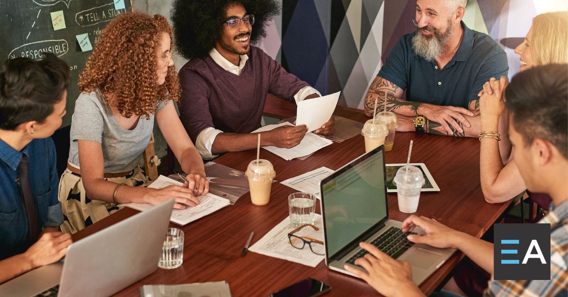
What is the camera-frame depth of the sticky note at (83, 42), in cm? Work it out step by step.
Edges: (81, 34), (87, 51)
Physical span parallel to the image plane ≈ 10.4 cm
Span in pixels = √((87 − 81)² + (51 − 34)²) = 18 px
Focal length ≈ 560 px
Distance = focal length × physical span ÷ span in pixels = 560 × 10.4 ÷ 18 = 323.6 cm
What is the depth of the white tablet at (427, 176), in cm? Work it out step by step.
Edges: (386, 185), (437, 184)
Physical span parallel to the image plane ≈ 18.6 cm
Span in pixels = √((437 − 386)² + (185 − 184)²) = 51 px
Distance = focal length × physical span ÷ span in pixels = 560 × 18.6 ÷ 51 = 204.2 cm
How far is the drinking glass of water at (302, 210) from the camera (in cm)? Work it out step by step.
Edges: (299, 192), (299, 227)
Physical span parallel to the image plane ≈ 10.6 cm
Span in pixels = 227 − 192 = 35 px
Distance = focal length × physical span ÷ span in pixels = 560 × 10.6 ÷ 35 = 169.6 cm
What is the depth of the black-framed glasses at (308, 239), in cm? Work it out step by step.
Edges: (288, 242), (323, 242)
Physical span parallel to the image plane ≈ 10.1 cm
Span in pixels = 323 − 288 = 35 px
Distance = focal length × physical span ÷ span in pixels = 560 × 10.1 ÷ 35 = 161.6 cm
